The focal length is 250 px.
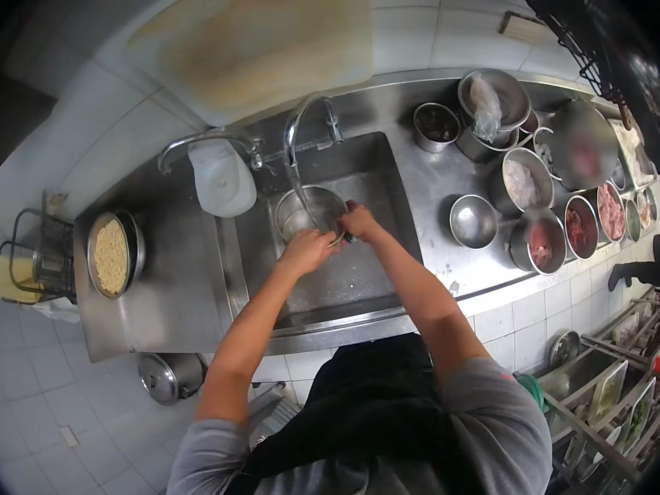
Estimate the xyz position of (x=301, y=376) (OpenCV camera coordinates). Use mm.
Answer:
(-168, 777, 1378)

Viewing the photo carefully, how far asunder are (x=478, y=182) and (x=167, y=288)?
1.056 metres

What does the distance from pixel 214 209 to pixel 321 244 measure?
0.293 m

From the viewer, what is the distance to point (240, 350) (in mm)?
361

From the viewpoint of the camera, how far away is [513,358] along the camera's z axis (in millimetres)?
1097

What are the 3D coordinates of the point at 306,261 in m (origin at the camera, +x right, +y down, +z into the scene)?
(-0.047, 0.027, 0.501)

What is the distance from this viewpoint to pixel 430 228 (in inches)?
23.90

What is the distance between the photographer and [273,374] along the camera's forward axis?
4.792 feet

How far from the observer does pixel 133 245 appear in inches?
26.32

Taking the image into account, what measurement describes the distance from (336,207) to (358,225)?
0.114 meters

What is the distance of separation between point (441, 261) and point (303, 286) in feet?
1.778

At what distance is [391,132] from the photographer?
623mm

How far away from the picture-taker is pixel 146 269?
786mm

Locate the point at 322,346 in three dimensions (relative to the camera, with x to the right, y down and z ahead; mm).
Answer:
(-17, 243, 592)

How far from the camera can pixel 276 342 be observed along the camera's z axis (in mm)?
611

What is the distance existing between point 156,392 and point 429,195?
1643 mm

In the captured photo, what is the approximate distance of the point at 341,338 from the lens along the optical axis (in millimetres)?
594

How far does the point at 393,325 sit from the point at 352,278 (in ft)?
1.159
